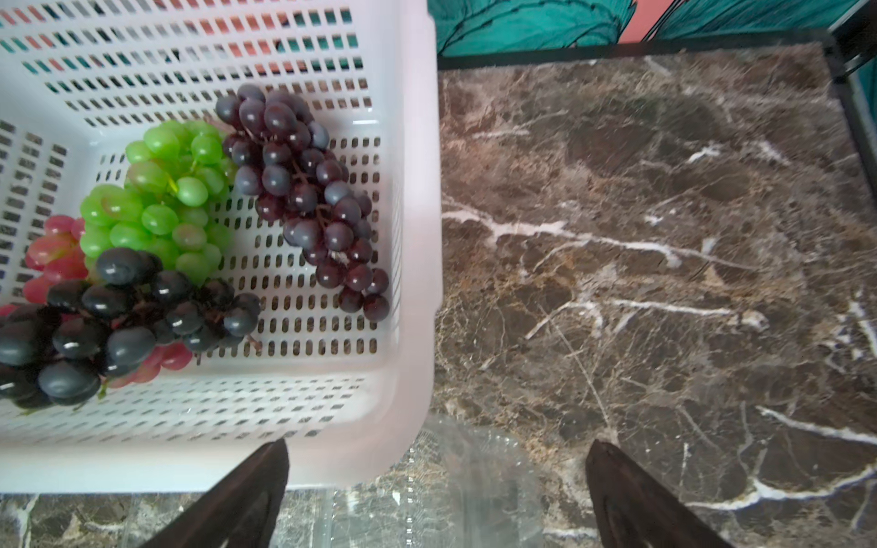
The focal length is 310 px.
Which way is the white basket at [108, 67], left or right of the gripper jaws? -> left
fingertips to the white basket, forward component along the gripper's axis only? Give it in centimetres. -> 20.0 cm
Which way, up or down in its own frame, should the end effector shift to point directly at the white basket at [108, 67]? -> up
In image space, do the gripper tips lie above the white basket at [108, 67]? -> no
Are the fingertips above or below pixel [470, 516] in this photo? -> above
